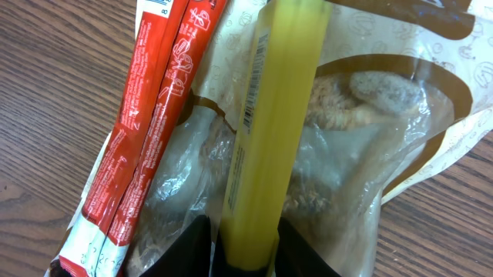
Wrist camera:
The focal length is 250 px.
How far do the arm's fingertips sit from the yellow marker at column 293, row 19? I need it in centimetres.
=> 7.3 cm
